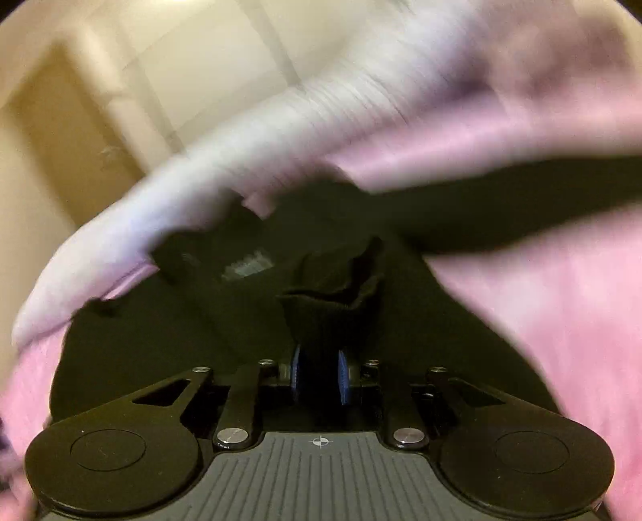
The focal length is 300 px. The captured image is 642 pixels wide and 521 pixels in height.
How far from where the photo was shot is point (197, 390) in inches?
2.87

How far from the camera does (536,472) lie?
3.9cm

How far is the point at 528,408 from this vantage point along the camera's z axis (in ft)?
0.197

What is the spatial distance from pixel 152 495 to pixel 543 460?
0.077 m

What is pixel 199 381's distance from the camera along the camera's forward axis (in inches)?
3.01

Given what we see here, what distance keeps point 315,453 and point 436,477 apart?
2.5 centimetres

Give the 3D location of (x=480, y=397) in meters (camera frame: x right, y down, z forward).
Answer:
(0.043, 0.033, 0.071)

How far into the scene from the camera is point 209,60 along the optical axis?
4.107ft

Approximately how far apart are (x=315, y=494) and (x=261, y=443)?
0.062 ft

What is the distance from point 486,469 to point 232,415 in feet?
0.192

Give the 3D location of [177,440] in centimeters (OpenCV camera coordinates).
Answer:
(-3.3, 3.6, 5.3)

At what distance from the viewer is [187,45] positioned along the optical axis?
1166mm

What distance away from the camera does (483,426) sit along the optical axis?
5.8 centimetres

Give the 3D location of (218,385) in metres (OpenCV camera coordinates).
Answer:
(-0.031, 0.031, 0.079)

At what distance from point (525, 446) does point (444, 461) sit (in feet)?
0.065

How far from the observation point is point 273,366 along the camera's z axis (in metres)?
0.091

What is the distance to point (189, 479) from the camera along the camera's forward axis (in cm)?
4.3

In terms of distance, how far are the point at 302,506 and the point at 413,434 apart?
30mm
